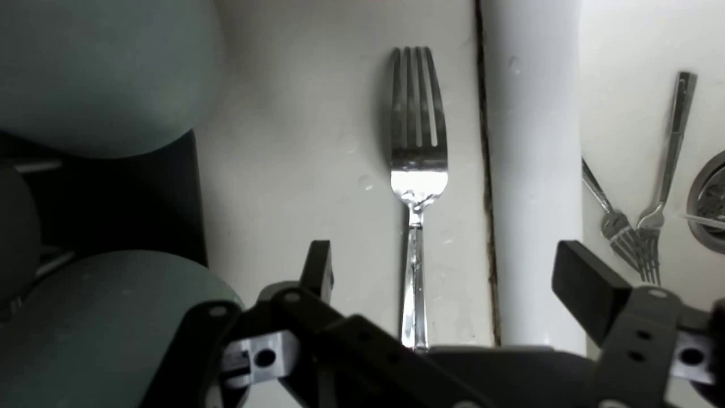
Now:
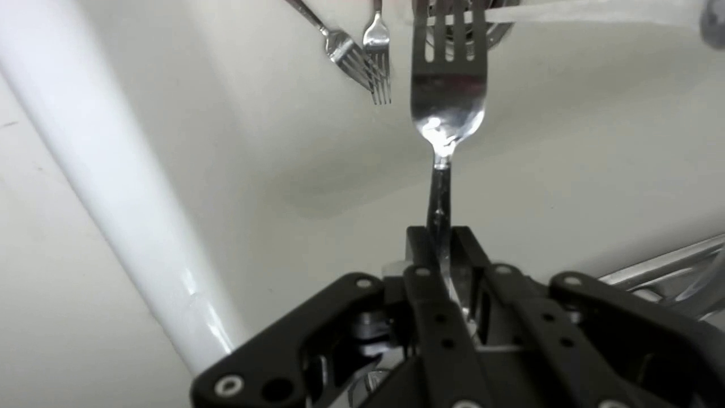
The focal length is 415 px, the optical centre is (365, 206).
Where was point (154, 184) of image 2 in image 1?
hidden
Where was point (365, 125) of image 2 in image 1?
hidden
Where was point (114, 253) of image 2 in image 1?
out of view
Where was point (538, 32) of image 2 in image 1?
out of view
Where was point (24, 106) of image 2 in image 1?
[502, 281]
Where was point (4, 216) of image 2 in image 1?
hidden
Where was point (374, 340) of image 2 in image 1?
on the gripper
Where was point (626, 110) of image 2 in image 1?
out of view
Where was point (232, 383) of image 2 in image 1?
on the gripper
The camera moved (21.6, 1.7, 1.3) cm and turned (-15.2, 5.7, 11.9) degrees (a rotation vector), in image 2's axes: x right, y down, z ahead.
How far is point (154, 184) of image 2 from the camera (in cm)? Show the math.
Match in image 1: hidden, so can't triangulate
Estimated depth: about 22.9 cm
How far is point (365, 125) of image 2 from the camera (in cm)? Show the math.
Match in image 1: hidden, so can't triangulate
Estimated depth: about 42.9 cm
